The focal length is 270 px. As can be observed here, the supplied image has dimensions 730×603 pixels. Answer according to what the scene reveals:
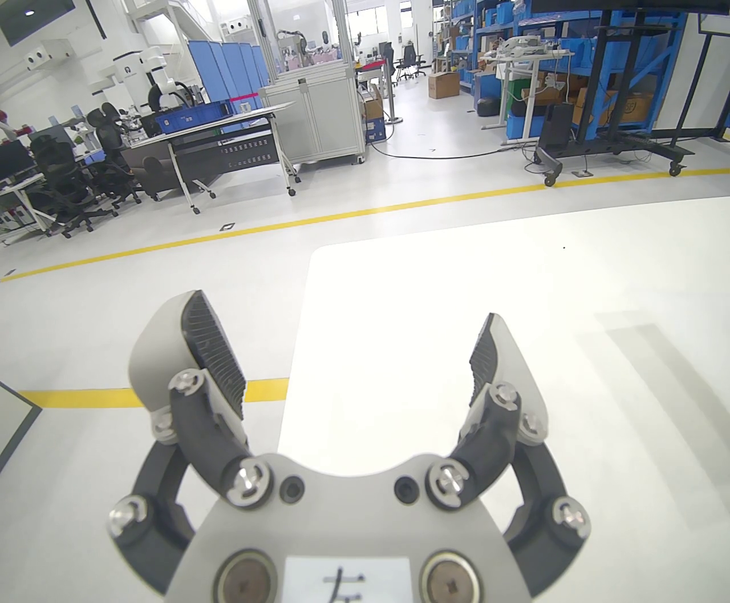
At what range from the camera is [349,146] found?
9.961 feet

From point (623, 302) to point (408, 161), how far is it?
2895 millimetres

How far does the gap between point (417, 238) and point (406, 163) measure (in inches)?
104.61

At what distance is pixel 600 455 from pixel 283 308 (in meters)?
1.442

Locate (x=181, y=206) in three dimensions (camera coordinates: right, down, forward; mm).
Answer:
(-1989, -1101, 3059)

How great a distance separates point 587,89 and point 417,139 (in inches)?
71.36

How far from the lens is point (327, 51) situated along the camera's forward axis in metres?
2.590

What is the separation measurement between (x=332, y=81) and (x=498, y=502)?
3.381 metres

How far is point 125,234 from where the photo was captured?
274.9 centimetres

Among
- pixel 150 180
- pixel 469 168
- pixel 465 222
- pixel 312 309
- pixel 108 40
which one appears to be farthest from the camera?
pixel 108 40

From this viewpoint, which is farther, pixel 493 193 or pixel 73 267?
pixel 73 267

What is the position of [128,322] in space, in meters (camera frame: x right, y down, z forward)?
(-1.436, 0.132, 1.675)

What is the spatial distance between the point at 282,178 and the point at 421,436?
336.7cm

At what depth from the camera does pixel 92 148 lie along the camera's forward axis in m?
3.225

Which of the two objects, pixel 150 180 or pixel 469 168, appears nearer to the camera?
pixel 469 168

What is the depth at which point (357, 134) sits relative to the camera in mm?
2954

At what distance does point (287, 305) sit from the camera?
1535mm

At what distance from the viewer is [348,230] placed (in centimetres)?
200.3

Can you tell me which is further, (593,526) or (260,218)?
(260,218)

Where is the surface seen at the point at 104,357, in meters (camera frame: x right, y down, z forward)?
(-1.431, 0.317, 1.485)

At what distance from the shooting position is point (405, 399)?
0.294 m

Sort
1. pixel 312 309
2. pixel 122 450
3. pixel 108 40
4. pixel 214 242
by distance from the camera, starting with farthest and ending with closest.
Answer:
pixel 108 40 > pixel 214 242 > pixel 122 450 > pixel 312 309

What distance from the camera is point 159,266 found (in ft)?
6.962
